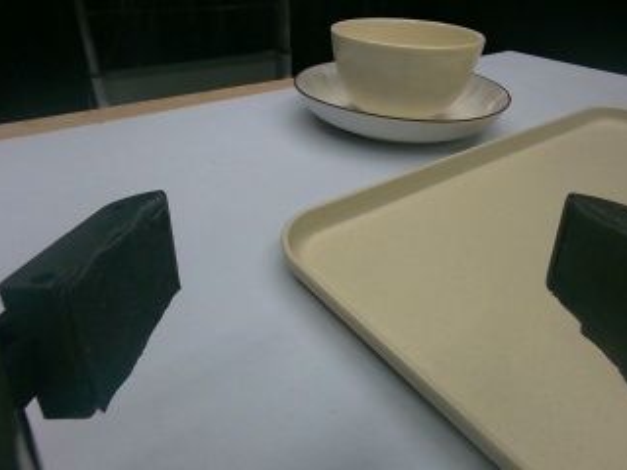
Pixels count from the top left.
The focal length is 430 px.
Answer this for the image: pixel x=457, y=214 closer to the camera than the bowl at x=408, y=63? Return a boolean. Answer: True
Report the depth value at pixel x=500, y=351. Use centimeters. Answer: 16.0
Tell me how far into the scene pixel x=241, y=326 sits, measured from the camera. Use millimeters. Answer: 173
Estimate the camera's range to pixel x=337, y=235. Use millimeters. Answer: 221
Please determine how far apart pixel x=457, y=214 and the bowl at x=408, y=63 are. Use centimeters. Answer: 11.9
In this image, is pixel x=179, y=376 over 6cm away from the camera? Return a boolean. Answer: True
